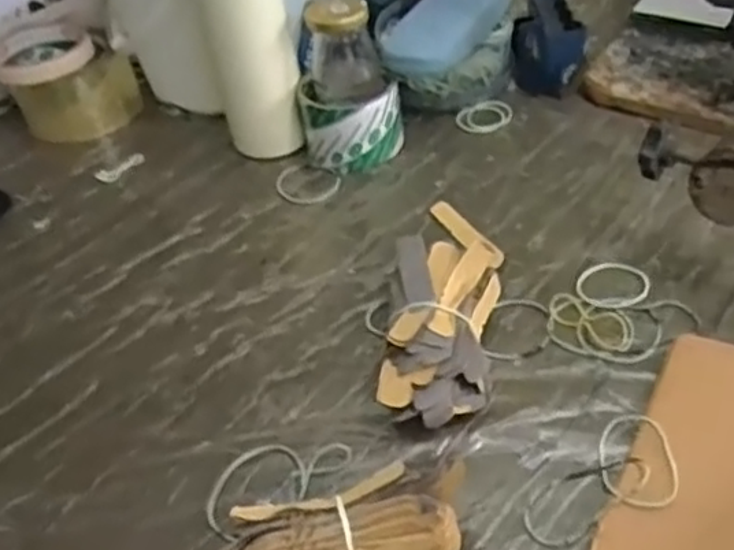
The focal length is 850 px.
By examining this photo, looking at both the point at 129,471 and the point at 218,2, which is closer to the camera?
the point at 129,471

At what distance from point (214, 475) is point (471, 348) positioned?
162 mm

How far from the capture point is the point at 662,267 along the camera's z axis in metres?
0.56

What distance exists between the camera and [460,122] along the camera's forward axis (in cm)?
72.5

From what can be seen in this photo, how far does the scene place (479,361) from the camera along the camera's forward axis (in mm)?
482

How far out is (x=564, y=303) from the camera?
21.68 inches

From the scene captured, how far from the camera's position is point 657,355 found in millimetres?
507

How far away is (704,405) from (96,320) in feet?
1.31

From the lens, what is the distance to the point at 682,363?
0.49m

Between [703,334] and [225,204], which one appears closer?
[703,334]

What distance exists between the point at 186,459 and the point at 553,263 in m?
0.27

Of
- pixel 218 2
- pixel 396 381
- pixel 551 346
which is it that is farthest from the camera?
pixel 218 2

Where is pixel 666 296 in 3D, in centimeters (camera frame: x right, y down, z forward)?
(19.8, 1.4, 54.7)

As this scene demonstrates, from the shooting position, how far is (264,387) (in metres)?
0.54

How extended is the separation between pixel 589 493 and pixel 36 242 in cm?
46.1

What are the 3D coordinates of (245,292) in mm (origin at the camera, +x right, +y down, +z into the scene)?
(-84, 12, 609)

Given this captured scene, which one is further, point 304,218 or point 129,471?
point 304,218

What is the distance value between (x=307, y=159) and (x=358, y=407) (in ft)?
0.89

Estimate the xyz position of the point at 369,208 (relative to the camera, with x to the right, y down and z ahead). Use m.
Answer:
(0.002, -0.051, 0.660)

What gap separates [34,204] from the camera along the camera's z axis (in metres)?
0.72

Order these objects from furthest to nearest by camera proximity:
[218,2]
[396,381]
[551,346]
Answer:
[218,2]
[551,346]
[396,381]

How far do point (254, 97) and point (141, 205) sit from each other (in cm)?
12.4

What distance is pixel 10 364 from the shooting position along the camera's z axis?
58.6cm
